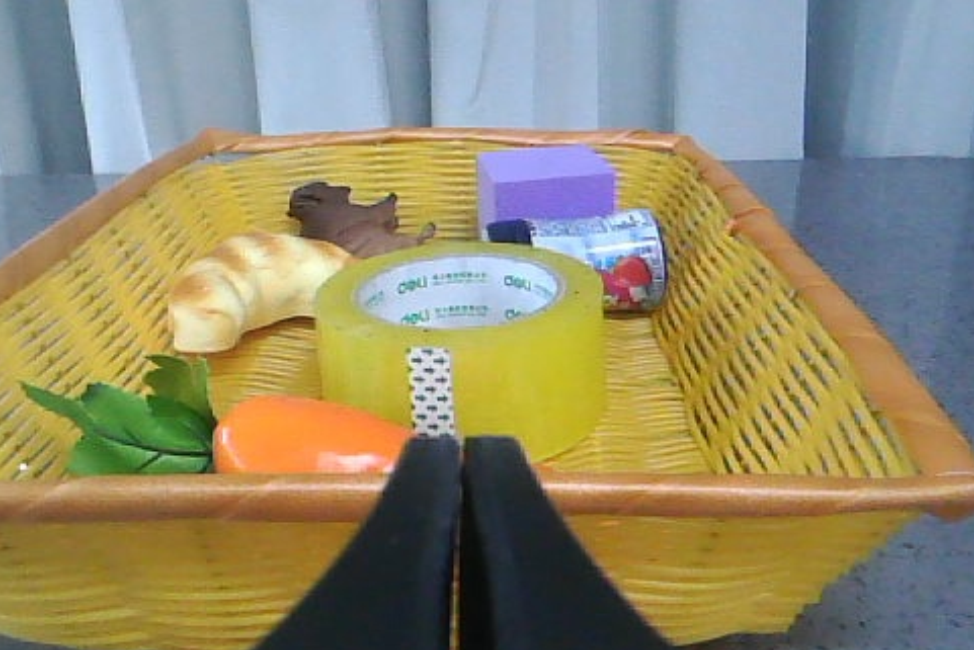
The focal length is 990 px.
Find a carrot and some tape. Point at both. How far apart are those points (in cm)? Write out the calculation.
Carrot: pixel (274, 432), depth ≈ 29.8 cm
Tape: pixel (468, 339), depth ≈ 33.1 cm
Gap in the image plane ≈ 6.4 cm
Depth gap = 33.1 - 29.8 = 3.3 cm
Distance = √(gap in the image plane² + depth gap²) = √(6.4² + 3.3²) = 7.2 cm
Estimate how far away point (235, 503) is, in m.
0.207
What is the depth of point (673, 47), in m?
0.726
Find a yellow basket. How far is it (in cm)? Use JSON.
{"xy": [770, 440], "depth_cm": 30.6}
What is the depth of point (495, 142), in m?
0.567
